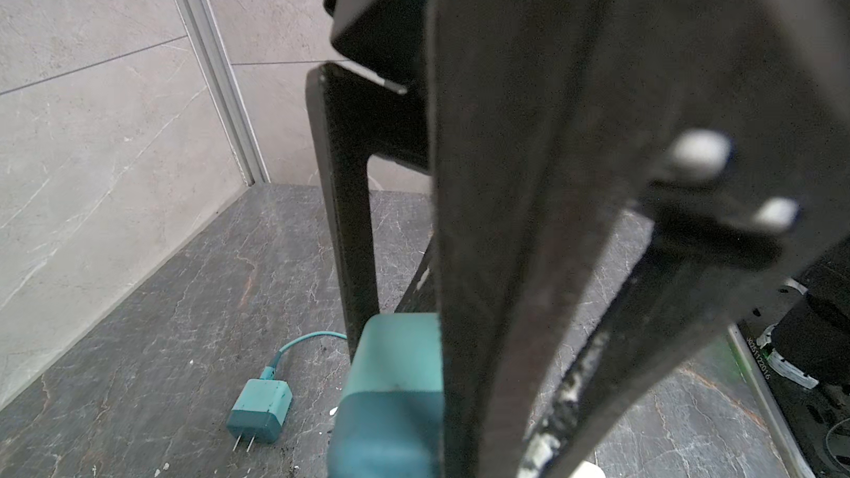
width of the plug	4.6 centimeters.
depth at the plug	30.5 centimeters.
